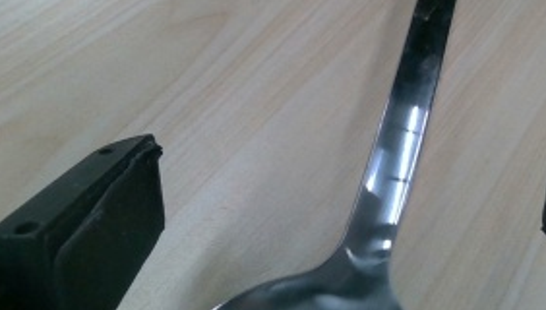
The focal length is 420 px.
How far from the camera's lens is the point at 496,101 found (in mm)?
175

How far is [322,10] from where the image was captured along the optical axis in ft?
0.618

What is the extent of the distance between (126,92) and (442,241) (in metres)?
0.135

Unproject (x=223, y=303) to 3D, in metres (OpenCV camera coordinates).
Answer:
(-0.016, 0.049, 0.145)

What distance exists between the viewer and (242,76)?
0.574 ft

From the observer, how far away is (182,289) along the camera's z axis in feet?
0.480

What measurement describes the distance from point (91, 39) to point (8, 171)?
0.060 m

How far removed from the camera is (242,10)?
187 millimetres

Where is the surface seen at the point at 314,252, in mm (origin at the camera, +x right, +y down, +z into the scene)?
(15, 35, 151)

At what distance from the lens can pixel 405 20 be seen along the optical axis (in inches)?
7.42

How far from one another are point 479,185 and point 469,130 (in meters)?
0.024

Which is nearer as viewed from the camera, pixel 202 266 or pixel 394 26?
pixel 202 266

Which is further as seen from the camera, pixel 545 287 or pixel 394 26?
pixel 394 26

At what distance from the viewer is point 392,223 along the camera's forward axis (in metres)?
0.154

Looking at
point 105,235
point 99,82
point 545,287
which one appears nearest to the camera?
point 105,235

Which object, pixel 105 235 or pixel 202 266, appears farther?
pixel 202 266

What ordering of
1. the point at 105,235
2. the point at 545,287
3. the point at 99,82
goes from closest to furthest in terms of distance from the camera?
the point at 105,235
the point at 545,287
the point at 99,82

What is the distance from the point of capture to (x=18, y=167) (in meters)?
0.159

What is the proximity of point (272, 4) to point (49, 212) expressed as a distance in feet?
0.488

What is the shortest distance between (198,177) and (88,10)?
0.090 meters

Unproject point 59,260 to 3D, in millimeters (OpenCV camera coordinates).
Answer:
(-29, 14, 62)

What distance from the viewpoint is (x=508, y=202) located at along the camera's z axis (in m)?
0.159

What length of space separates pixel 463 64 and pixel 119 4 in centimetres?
15.5
